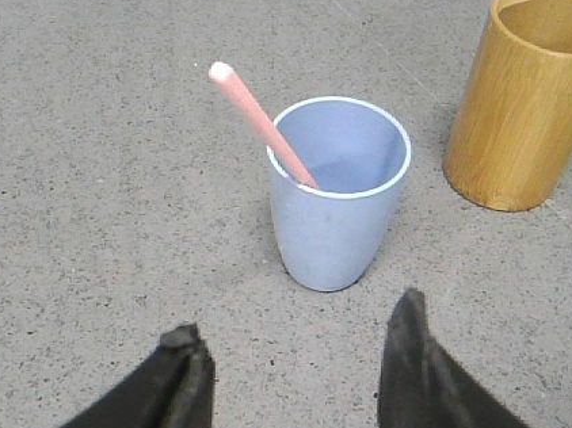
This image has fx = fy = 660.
<question>need distance point [80, 142] to point [518, 323]
1) 6 inches 2) 13 inches 3) 9 inches 4) 4 inches</question>
<answer>2</answer>
<question>Depth to point [504, 278], please.
1) 17 inches 2) 111 inches 3) 32 inches 4) 59 inches</question>
<answer>1</answer>
<question>closest to cam between point [80, 142] and point [518, 323]?
1) point [518, 323] 2) point [80, 142]</question>
<answer>1</answer>
<question>From this vantage point, how far off is point [565, 318]?
1) 30 inches 2) 16 inches</question>
<answer>2</answer>
<question>What depth does the camera see point [549, 44] at?
1) 10 inches 2) 31 inches 3) 18 inches 4) 54 inches</question>
<answer>3</answer>
<question>Measure point [316, 141] to point [504, 278], straight line.
1) 4 inches 2) 6 inches</question>
<answer>2</answer>
<question>Find the depth of point [538, 363].
1) 29 inches 2) 15 inches</question>
<answer>2</answer>
